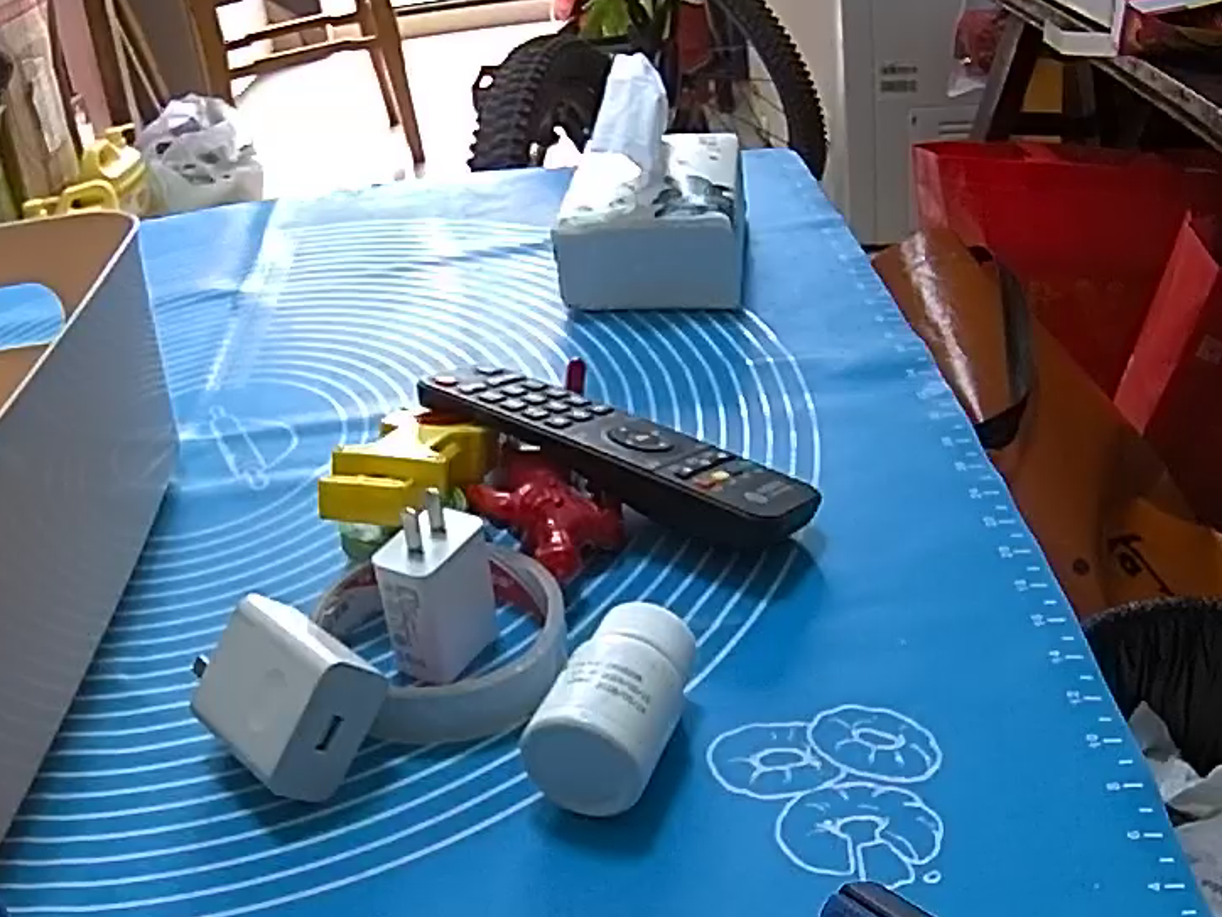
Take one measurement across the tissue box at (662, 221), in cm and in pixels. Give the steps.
Physical size ≈ 9.2 cm
Edge pixels: (554, 223), (743, 220)
Apparent size = √((743 - 554)² + (223 - 220)²) = 189 px
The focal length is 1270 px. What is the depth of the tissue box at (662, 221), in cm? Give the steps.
Depth = focal length · physical size / apparent size = 1270 · 9.2 / 189 = 61.8 cm
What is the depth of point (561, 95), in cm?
100.0
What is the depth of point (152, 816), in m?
0.389
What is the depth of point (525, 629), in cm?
43.7
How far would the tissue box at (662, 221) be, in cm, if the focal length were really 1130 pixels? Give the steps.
Depth = focal length · physical size / apparent size = 1130 · 9.2 / 189 = 55.0 cm
